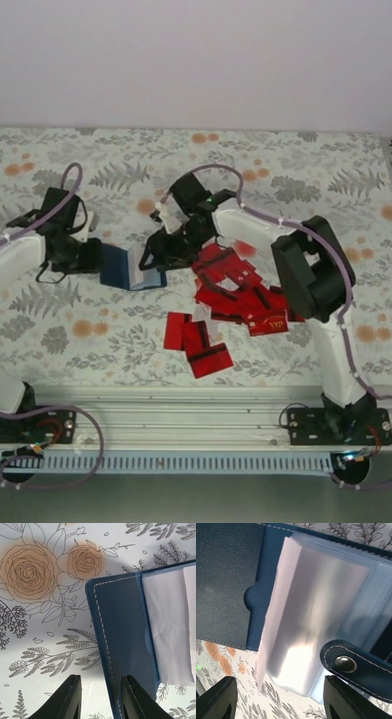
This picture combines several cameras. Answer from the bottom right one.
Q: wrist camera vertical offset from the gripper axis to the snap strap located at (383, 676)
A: up 1.7 cm
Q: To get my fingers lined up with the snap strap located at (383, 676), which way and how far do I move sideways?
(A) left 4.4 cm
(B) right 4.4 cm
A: B
